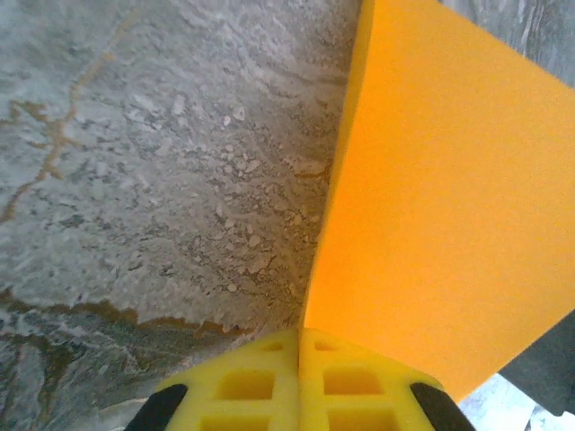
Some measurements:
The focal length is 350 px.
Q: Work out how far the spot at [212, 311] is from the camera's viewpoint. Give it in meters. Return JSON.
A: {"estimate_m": 0.090}
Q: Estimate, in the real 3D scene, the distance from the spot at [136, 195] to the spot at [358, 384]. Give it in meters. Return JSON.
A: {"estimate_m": 0.059}
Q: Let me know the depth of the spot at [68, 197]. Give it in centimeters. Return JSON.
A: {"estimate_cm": 6.2}
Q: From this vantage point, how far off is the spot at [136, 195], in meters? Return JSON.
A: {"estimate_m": 0.069}
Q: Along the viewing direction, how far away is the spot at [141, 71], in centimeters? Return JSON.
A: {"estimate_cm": 6.3}
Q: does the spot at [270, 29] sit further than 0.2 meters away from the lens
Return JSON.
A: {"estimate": false}
